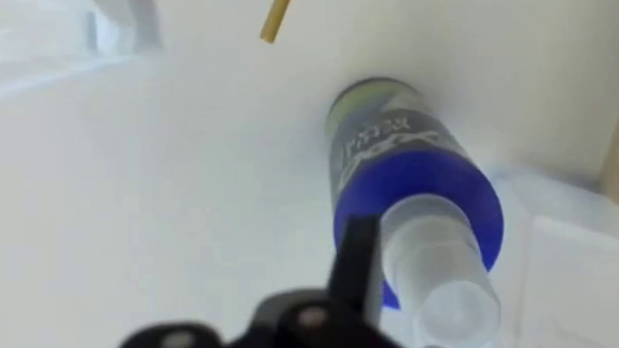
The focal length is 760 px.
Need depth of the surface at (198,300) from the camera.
approximately 396 millimetres
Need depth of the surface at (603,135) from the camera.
approximately 377 millimetres
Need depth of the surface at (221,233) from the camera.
approximately 386 millimetres
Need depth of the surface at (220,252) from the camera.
approximately 389 millimetres
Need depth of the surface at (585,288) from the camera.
approximately 394 millimetres
